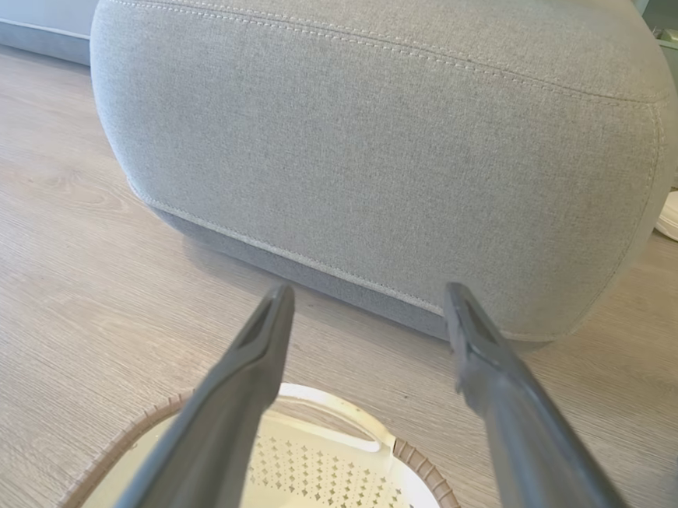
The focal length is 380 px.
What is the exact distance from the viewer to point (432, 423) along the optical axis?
1.331 feet

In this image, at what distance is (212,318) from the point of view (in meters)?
0.501

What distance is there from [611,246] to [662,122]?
0.093 meters

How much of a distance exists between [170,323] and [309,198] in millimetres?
264

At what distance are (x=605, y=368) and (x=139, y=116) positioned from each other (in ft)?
2.011

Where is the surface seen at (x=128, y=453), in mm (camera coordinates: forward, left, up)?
(251, 132, -125)

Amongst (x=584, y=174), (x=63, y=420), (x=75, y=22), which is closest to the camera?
(x=584, y=174)

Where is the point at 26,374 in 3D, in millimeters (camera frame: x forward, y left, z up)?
(438, 339, -131)

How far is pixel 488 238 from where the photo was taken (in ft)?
0.960

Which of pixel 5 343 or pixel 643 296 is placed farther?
pixel 643 296

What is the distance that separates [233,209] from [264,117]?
0.405 ft

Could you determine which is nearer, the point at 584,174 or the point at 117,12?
the point at 584,174

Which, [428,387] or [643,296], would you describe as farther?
[643,296]

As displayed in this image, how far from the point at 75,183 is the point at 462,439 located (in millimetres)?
742

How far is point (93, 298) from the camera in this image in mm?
520

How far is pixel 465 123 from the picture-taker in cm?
25.8

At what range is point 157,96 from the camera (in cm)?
37.0

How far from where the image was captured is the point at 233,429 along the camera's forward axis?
7.2 cm

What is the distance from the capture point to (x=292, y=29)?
291 millimetres

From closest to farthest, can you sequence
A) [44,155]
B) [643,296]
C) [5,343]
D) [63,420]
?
1. [63,420]
2. [5,343]
3. [643,296]
4. [44,155]

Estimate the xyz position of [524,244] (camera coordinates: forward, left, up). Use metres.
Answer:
(0.282, -0.143, 0.007)

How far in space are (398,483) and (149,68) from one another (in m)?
0.398

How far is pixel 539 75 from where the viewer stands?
0.779ft
